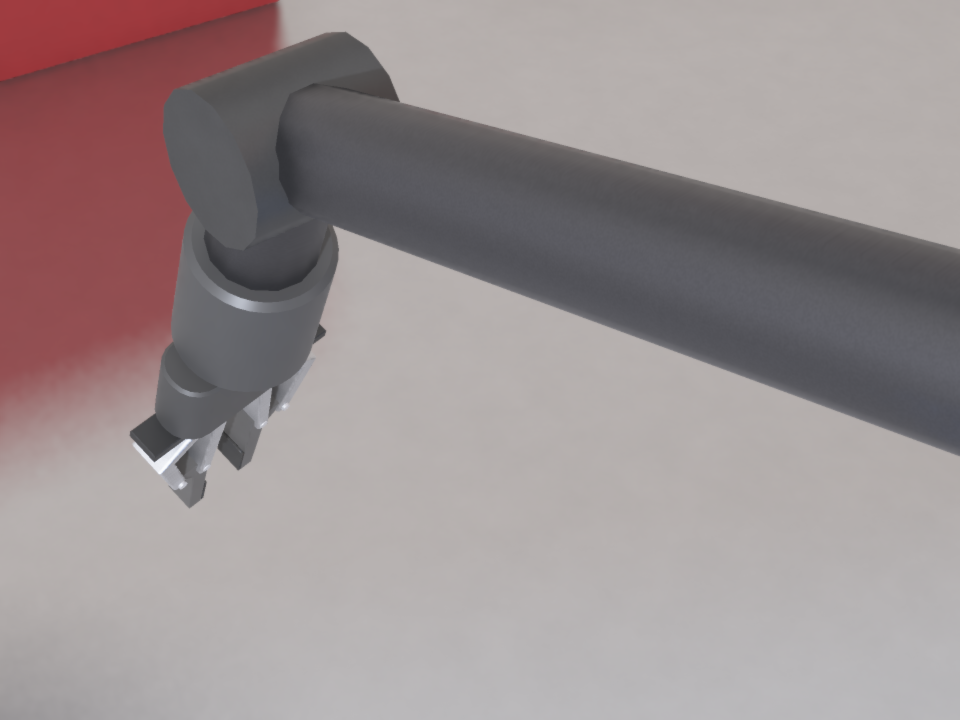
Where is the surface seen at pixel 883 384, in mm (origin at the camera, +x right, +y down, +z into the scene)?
(93, 6, 367)

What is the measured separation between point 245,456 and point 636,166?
0.423 meters

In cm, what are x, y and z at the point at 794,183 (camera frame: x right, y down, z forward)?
(48.7, -27.3, 246.0)

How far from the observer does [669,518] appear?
191.4cm

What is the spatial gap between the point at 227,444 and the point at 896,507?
1.292m

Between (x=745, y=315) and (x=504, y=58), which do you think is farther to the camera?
(x=504, y=58)

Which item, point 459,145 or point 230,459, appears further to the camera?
point 230,459

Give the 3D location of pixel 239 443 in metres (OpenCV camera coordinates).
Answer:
(-0.123, 0.043, 0.816)

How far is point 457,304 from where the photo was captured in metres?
2.213

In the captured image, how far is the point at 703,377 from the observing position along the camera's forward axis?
211.1cm

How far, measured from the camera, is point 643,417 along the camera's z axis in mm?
2048

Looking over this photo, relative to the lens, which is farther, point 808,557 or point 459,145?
point 808,557

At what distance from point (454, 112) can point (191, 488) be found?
1.855m

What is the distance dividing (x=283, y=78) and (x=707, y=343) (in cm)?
20.9

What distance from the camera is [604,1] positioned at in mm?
2884

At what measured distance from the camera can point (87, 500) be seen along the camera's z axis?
191.1cm

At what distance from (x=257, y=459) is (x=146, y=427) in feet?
4.149

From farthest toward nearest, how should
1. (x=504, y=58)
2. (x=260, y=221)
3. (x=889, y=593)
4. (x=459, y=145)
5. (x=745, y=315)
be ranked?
(x=504, y=58) > (x=889, y=593) > (x=260, y=221) > (x=459, y=145) > (x=745, y=315)

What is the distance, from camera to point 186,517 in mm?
1894

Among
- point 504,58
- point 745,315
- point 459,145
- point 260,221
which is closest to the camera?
point 745,315

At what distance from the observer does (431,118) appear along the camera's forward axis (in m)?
0.503

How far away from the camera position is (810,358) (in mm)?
382

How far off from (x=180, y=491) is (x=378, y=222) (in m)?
0.347
